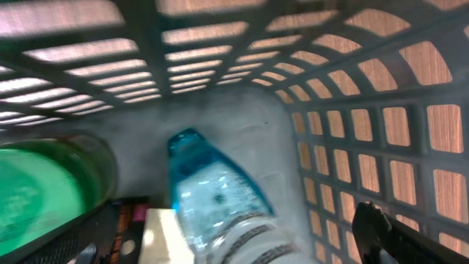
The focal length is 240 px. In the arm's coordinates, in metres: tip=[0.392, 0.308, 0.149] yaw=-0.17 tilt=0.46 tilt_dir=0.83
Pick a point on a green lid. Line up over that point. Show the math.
Green lid: pixel (41, 200)
Going straight down, the gripper lands at: (197, 158)
Offset right in the picture ~ -0.088 m
Offset up in the picture ~ -0.003 m
Picture right, in the arm's axes = (cos(yaw), sin(yaw)) = (cos(-0.17), sin(-0.17)) = (0.986, -0.169)
Picture up, in the arm's axes = (-sin(yaw), cos(yaw)) = (0.169, 0.986)
Move = offset right * picture right + offset up * picture up = -0.088 * (0.986, -0.169) + (-0.003) * (0.169, 0.986) = (-0.087, 0.012) m
New position = tip + move = (0.392, 0.308) + (-0.087, 0.012) = (0.305, 0.320) m
Distance to move = sqrt((-0.087)**2 + 0.012**2) = 0.088 m
Lined up to begin with (within 0.02 m)? 0.088 >= 0.02, so no
